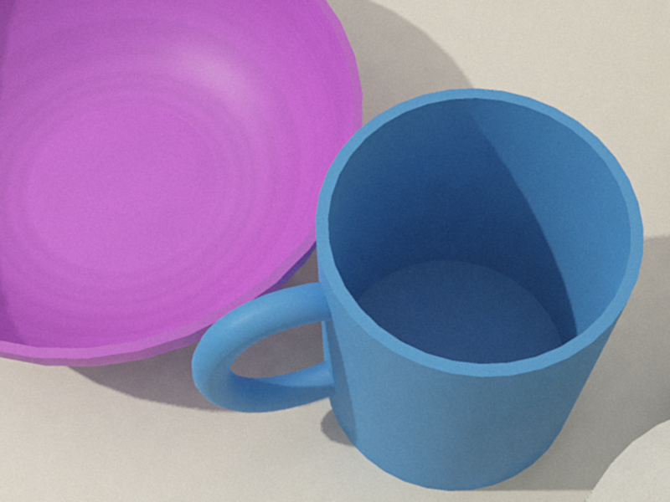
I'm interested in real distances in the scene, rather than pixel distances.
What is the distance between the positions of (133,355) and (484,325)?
112 millimetres

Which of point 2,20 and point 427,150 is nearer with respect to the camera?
point 427,150

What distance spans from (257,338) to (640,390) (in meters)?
0.14

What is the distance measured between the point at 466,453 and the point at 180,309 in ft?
0.34

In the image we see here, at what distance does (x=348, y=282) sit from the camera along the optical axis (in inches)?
13.39

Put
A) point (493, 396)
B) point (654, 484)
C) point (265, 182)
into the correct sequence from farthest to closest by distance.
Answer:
point (265, 182) → point (493, 396) → point (654, 484)

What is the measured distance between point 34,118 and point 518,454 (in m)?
0.20

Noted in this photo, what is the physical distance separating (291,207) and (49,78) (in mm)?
103

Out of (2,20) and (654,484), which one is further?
(2,20)

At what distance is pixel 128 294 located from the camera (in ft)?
1.19

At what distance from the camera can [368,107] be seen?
1.312 feet

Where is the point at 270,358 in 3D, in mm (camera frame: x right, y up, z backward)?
(-20, -34, -358)

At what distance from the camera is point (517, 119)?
0.953ft

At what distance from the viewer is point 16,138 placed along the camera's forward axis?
1.281ft

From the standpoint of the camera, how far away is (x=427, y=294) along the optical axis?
1.189 feet

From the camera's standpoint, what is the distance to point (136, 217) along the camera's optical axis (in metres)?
0.38

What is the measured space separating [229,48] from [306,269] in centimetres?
8.4

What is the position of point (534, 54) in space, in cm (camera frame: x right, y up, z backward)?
(7.2, 7.1, -40.9)

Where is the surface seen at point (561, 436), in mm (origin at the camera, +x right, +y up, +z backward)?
(69, -56, -345)

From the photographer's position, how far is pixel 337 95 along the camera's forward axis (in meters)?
0.36

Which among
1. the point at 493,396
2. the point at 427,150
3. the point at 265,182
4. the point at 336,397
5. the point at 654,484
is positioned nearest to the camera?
the point at 654,484

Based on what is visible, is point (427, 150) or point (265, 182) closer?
point (427, 150)

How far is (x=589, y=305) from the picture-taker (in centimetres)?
31.6
